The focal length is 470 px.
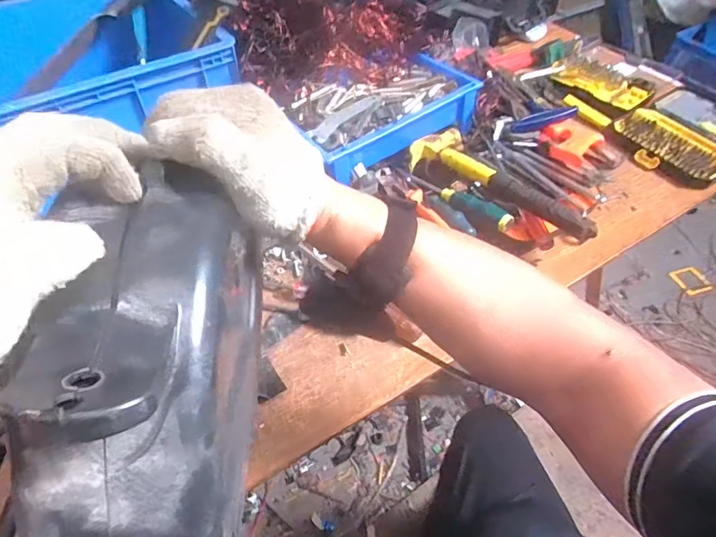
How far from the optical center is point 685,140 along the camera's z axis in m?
0.779

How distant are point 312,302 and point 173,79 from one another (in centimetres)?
44.2

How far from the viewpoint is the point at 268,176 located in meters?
0.264

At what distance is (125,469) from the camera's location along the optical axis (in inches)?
8.14

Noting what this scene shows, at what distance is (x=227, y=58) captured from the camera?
65.2 centimetres

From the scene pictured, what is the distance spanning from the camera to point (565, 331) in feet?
0.991

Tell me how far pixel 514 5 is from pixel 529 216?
72.3cm

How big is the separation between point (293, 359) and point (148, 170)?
1.098 ft

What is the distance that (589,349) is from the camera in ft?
0.972

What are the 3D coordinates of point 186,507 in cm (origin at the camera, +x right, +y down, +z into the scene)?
(-8.0, 11.1, 21.9)

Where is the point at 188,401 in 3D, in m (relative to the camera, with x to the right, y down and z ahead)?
(-0.077, 0.061, 0.214)

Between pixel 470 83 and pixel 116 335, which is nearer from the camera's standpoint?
pixel 116 335

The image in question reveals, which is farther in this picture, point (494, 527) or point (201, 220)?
point (494, 527)

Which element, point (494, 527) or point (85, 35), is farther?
point (85, 35)

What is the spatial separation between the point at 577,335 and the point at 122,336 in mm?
263

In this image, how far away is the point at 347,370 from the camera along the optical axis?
1.770 feet

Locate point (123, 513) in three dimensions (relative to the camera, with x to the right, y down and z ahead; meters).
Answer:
(-0.104, 0.109, 0.210)

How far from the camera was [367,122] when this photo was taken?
70.7 cm

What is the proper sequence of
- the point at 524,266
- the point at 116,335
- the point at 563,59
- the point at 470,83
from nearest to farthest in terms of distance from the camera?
the point at 116,335 → the point at 524,266 → the point at 470,83 → the point at 563,59

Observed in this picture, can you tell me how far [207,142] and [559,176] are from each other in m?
0.633

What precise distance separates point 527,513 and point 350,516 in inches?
26.38

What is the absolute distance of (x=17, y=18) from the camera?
0.750 metres

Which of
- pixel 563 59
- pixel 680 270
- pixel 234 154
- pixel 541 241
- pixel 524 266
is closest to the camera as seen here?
pixel 234 154
